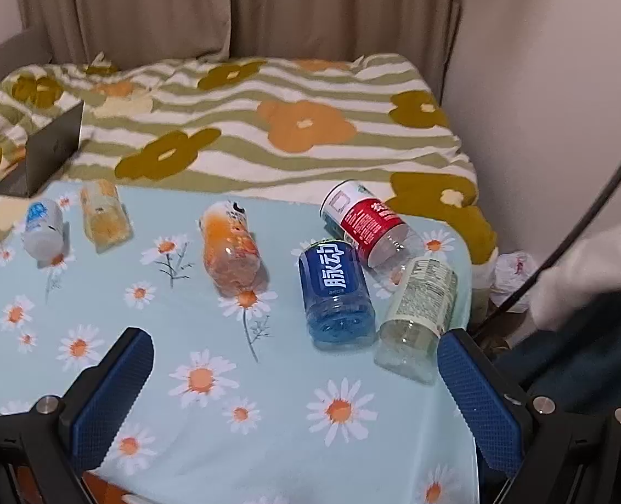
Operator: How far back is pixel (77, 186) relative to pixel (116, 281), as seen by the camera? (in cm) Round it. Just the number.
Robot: 11
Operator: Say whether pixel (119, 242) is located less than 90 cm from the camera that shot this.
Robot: Yes.
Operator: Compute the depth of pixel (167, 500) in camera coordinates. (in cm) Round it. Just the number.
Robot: 22
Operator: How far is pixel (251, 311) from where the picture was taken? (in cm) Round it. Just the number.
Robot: 36
